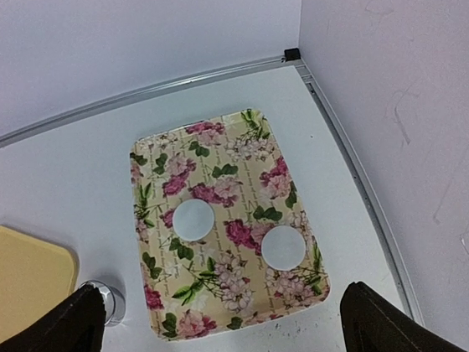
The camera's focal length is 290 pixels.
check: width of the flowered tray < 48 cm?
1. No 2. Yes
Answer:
2. Yes
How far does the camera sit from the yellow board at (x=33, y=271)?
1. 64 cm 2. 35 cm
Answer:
2. 35 cm
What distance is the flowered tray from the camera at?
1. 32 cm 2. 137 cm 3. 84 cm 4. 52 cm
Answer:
1. 32 cm
